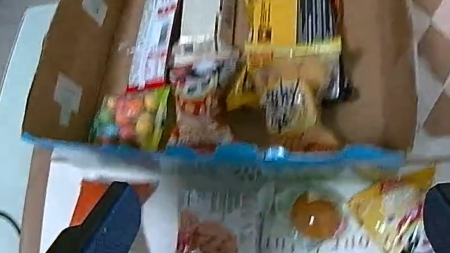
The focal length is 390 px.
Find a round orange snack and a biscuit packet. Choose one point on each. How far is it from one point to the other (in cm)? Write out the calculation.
Round orange snack: at (314, 215), depth ≈ 33.5 cm
Biscuit packet: at (214, 230), depth ≈ 34.4 cm
Gap across the image ≈ 9.4 cm
Depth gap = 34.4 - 33.5 = 0.9 cm
Straight-line distance = sqrt(gap across the image^2 + depth gap^2) = sqrt(9.4^2 + 0.9^2) = 9.4 cm
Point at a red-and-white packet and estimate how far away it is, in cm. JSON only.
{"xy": [156, 30], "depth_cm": 42.8}
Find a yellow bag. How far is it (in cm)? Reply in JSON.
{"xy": [395, 220], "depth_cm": 31.4}
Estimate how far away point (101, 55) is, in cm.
43.1
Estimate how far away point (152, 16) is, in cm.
44.0
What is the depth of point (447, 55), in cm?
39.8
